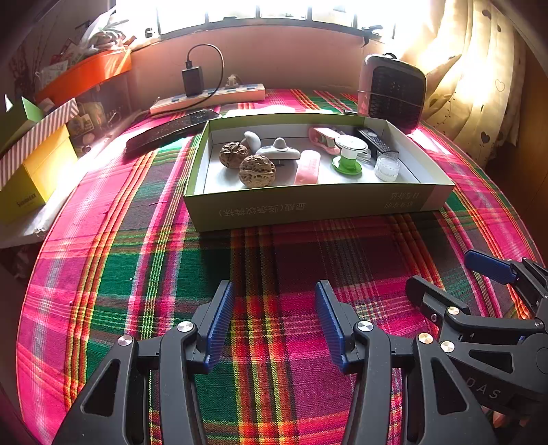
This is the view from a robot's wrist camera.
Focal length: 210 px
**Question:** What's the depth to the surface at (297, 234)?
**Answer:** roughly 155 mm

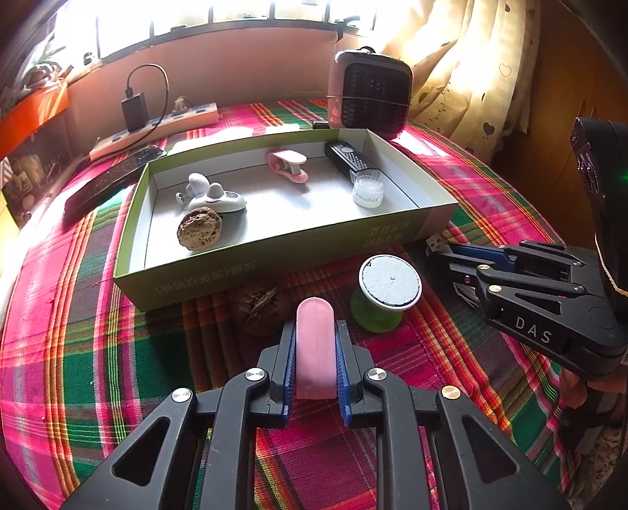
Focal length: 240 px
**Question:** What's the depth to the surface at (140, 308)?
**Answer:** roughly 119 mm

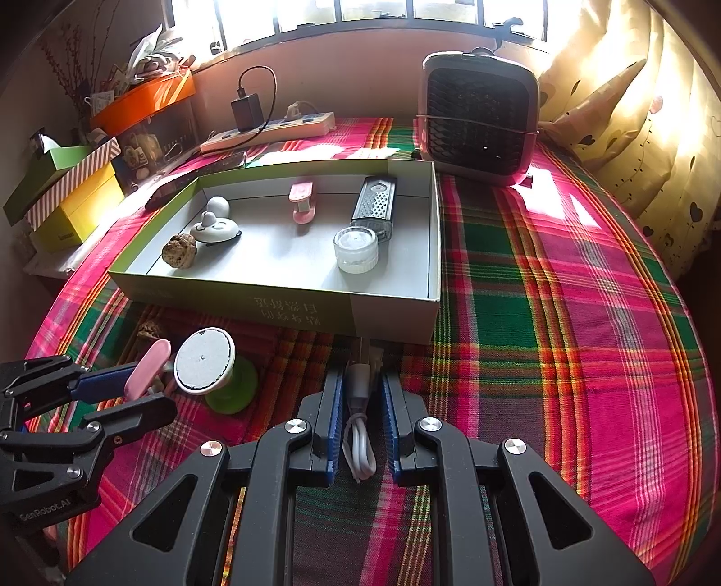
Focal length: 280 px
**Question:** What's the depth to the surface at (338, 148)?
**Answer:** roughly 328 mm

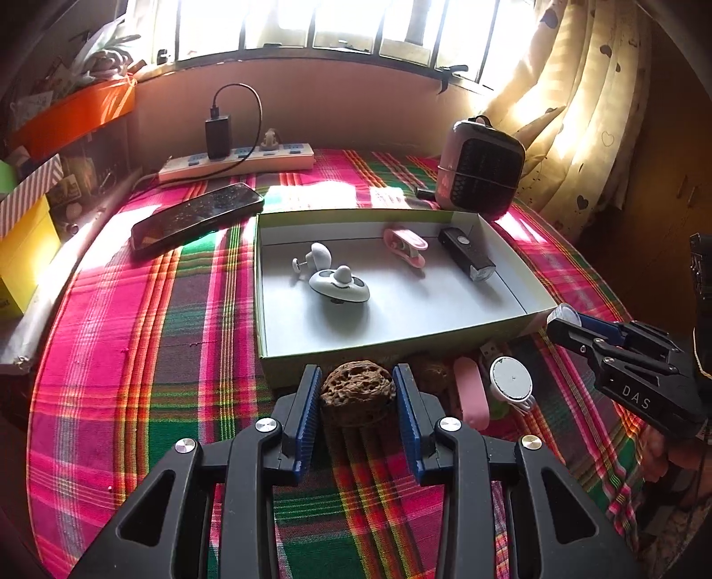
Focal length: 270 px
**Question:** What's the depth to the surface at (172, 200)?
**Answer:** roughly 301 mm

